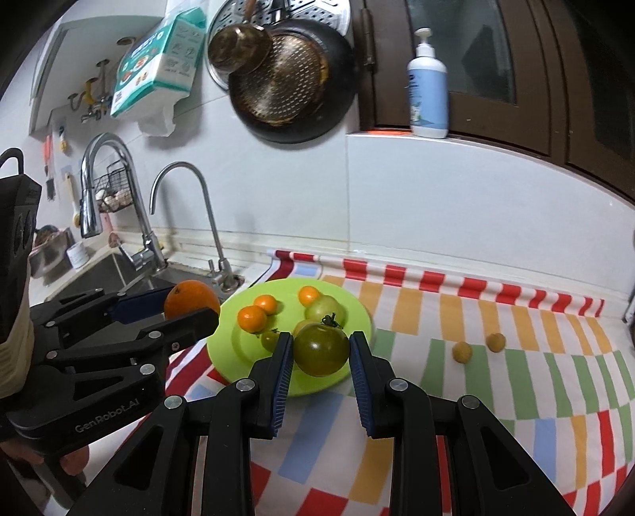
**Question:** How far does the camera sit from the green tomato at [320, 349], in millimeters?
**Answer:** Somewhere near 109 mm.

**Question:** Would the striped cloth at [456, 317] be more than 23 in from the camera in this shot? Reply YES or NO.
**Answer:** NO

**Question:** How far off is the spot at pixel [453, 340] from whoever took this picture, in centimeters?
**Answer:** Somewhere near 29.3 cm.

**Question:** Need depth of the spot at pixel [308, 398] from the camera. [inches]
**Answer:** Somewhere near 9.5 in.

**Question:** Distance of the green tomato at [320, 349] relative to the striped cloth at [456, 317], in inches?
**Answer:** Close to 12.0 in.

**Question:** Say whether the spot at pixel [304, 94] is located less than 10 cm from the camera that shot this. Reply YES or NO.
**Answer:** NO

